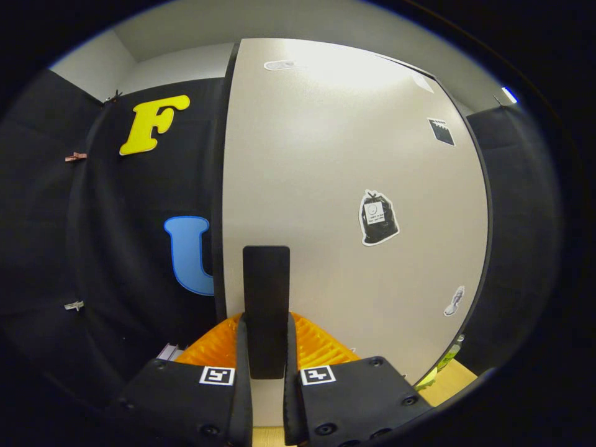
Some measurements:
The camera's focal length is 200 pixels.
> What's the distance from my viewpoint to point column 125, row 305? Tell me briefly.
The z-distance from the camera to point column 125, row 305 is 0.527 meters.
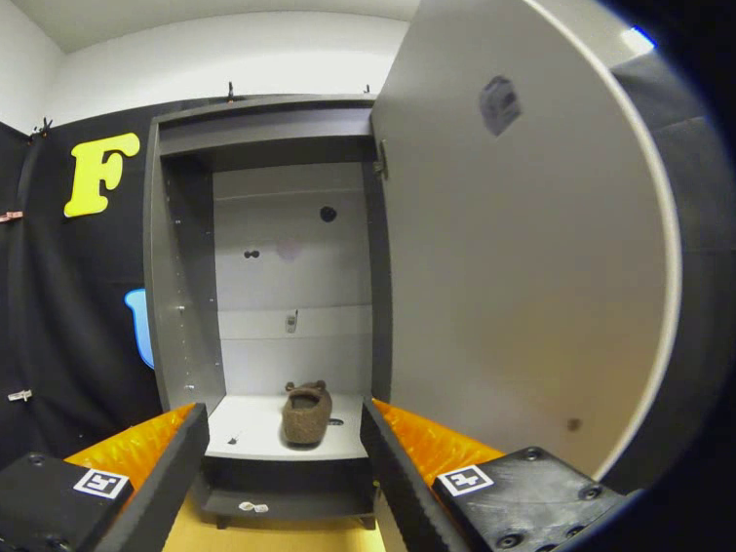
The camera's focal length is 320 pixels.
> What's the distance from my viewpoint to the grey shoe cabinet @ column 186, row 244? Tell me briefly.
The z-distance from the camera to the grey shoe cabinet @ column 186, row 244 is 0.499 meters.
